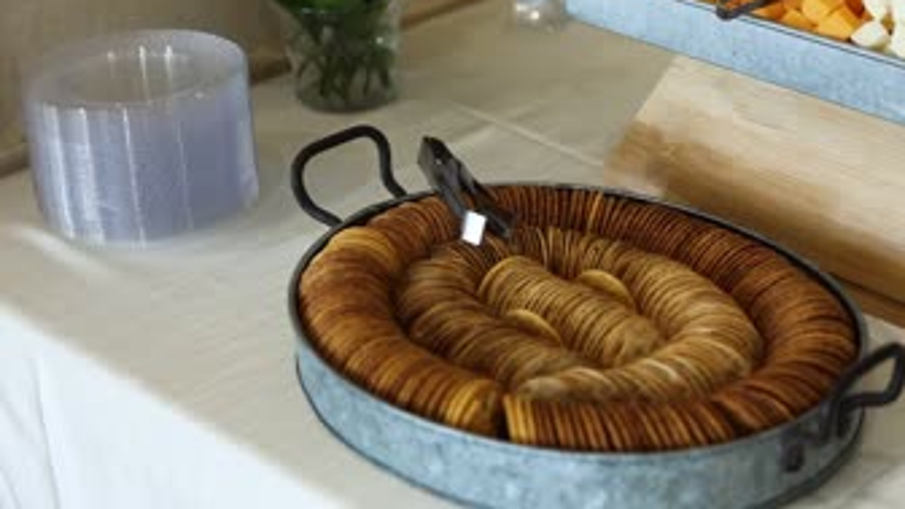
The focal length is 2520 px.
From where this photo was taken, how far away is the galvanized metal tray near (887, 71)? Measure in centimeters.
153.1 centimeters

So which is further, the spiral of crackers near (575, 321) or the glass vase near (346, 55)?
the glass vase

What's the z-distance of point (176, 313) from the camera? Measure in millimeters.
1602 millimeters

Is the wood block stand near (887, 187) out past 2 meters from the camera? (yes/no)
no

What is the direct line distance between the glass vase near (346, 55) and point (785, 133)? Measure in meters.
0.377 meters

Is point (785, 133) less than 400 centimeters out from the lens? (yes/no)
yes

